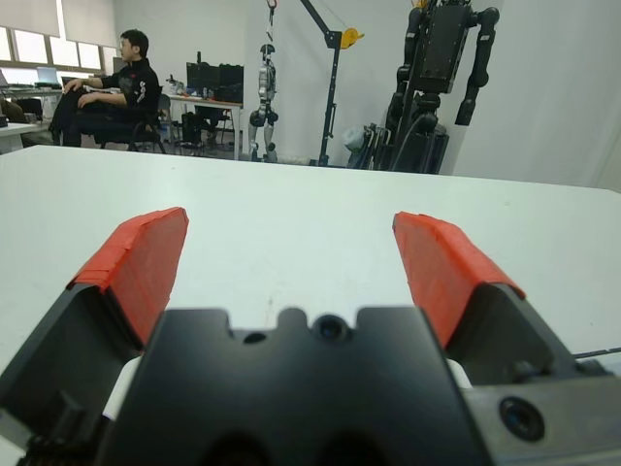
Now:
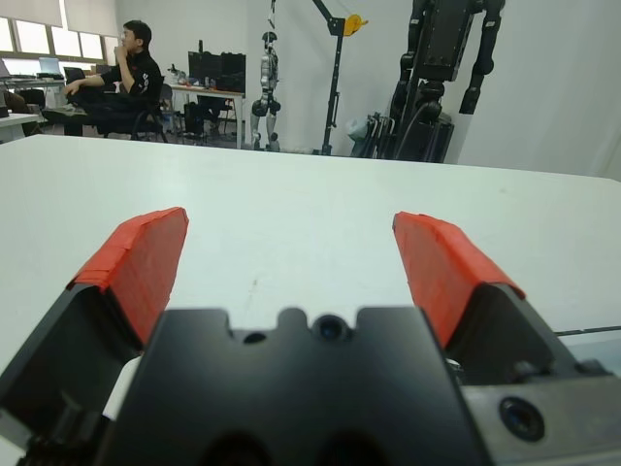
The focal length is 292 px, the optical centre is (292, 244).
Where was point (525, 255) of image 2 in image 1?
[538, 271]
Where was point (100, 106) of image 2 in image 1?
[97, 115]
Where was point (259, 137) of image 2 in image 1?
[257, 147]
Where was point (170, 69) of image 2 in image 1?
[168, 79]
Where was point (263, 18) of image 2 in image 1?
[261, 31]
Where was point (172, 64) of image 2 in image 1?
[170, 75]
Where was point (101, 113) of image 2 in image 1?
[98, 122]
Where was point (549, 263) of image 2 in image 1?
[563, 279]
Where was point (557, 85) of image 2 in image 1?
[550, 97]
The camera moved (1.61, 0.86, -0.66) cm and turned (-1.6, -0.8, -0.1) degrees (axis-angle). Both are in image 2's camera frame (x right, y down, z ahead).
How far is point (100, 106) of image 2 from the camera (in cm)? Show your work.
Match in image 1: (97, 115)
Lens distortion: small
Without the rotation = (97, 115) rotated by (1.6, 0.8, 0.1) degrees = (101, 106)
Disparity in x = 101 - 100 = 1 px, too small to triangulate
Estimated depth ~ 208.3 cm
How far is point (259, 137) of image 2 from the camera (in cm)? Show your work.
Match in image 1: (257, 147)
Lens distortion: small
Without the rotation = (257, 147) rotated by (1.6, 0.8, 0.1) degrees = (261, 138)
Disparity in x = 261 - 259 = 2 px, too small to triangulate
Estimated depth ~ 254.5 cm
